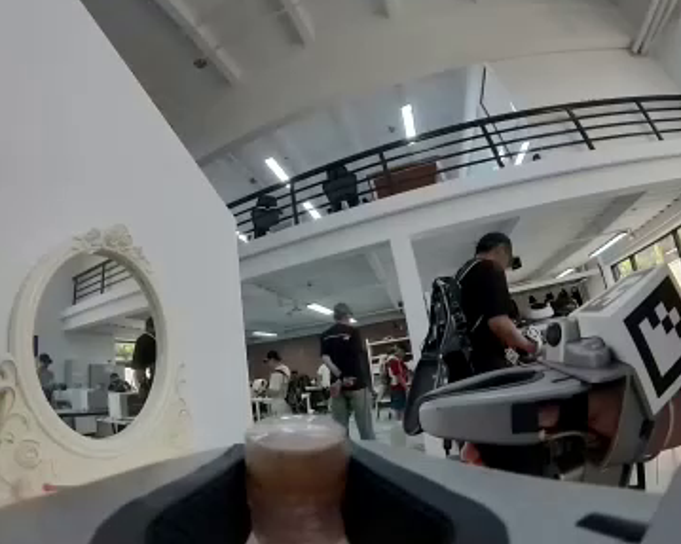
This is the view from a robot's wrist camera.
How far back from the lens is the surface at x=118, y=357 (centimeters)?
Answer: ~73 cm.
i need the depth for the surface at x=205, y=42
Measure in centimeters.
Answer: ~345 cm.
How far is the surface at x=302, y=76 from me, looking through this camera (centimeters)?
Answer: ~416 cm.
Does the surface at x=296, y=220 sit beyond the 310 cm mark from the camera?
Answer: Yes.
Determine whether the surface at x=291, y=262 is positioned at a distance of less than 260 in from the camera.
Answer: Yes.
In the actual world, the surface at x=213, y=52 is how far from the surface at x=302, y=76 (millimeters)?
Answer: ~1428 mm.
